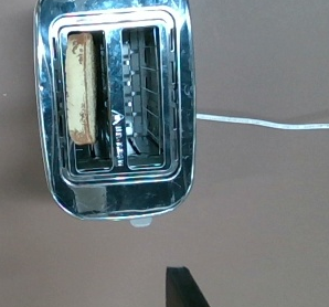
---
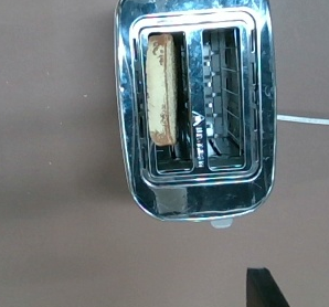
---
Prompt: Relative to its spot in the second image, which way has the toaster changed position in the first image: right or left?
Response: left

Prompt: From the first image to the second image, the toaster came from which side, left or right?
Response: left

